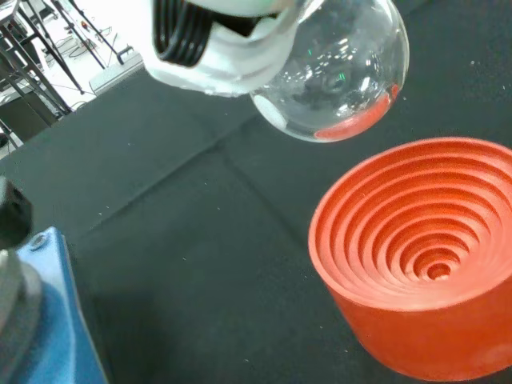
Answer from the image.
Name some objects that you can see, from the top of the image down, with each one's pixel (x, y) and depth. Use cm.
red round stepped holder: [413, 245]; 22.7 cm
blue metal base: [62, 351]; 22.1 cm

